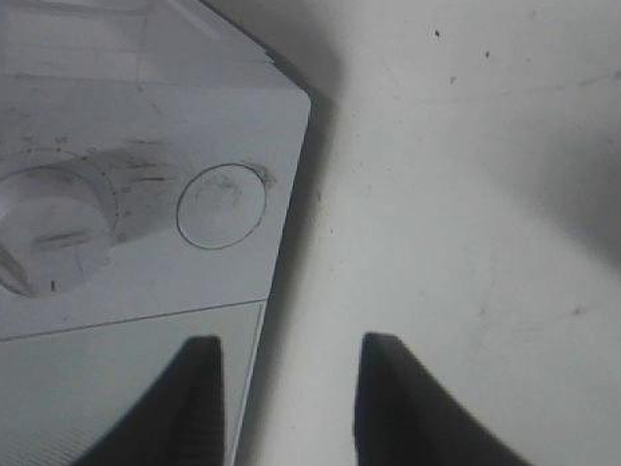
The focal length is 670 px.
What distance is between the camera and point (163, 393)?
9.4cm

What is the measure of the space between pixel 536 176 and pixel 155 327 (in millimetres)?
156

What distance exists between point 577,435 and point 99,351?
0.556 ft

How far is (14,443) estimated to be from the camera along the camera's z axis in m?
0.259

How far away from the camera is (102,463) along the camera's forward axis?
0.252 feet

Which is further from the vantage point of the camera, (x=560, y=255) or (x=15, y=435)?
(x=15, y=435)

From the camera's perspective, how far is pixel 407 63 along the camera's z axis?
0.737 feet

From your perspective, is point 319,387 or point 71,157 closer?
point 71,157

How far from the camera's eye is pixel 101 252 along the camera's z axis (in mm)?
216

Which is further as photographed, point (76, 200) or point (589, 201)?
point (76, 200)

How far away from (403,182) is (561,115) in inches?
2.55

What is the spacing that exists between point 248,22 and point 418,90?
0.435 ft

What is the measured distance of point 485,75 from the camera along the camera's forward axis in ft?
0.644

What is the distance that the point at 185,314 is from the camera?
0.884ft

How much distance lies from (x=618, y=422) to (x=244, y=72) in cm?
16.9

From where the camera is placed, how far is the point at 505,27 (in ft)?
0.621

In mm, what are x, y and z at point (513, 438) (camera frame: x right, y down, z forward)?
(57, 58, 196)

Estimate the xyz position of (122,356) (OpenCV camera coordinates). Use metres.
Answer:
(-0.074, 0.049, 0.264)

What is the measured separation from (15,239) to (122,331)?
0.232ft

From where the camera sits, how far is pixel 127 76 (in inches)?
8.48

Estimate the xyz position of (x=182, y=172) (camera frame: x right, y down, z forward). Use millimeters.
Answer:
(-45, -22, 235)

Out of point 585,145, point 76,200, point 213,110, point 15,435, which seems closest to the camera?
point 585,145

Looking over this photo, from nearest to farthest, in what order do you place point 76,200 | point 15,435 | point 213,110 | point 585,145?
point 585,145, point 76,200, point 213,110, point 15,435
